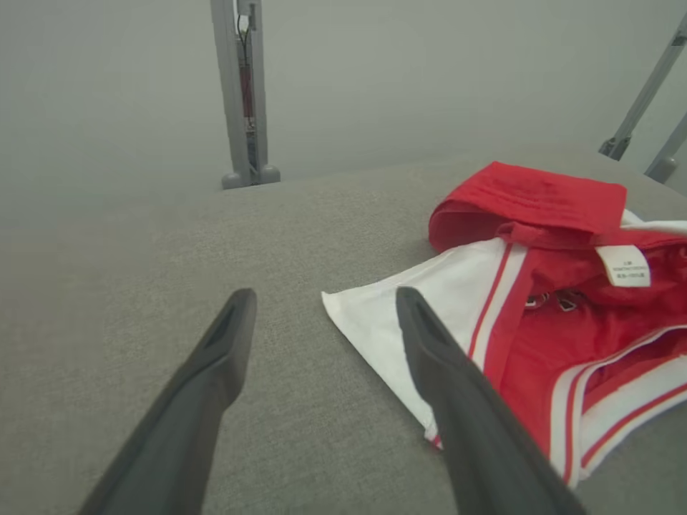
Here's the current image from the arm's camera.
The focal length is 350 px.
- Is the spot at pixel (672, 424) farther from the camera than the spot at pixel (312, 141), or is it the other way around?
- My answer is the spot at pixel (312, 141).
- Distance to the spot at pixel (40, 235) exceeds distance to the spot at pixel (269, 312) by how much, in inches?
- 2.4 inches behind.
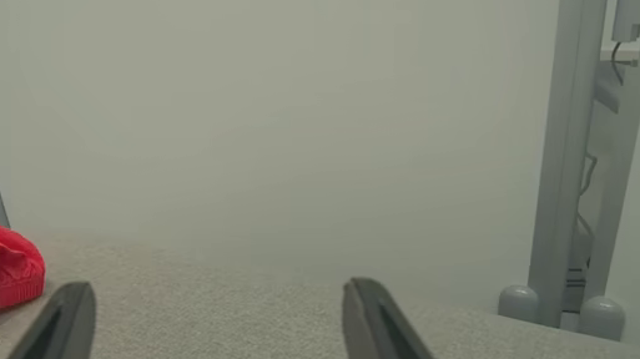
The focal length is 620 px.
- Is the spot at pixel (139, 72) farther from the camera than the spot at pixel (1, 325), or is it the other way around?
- My answer is the spot at pixel (139, 72).
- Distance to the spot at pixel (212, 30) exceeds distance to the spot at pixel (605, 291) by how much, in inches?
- 4.1 inches behind.
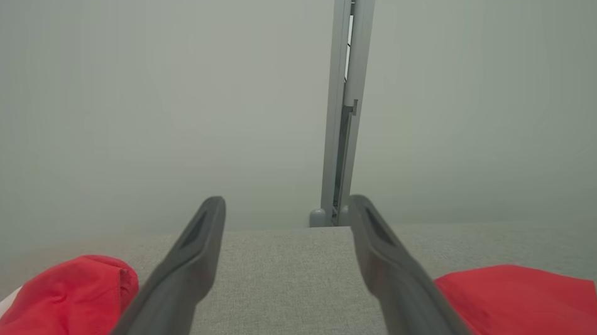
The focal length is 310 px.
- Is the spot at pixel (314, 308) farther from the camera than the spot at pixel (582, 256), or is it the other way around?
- My answer is the spot at pixel (582, 256).
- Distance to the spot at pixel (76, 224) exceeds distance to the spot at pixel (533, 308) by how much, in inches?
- 19.2 inches behind.
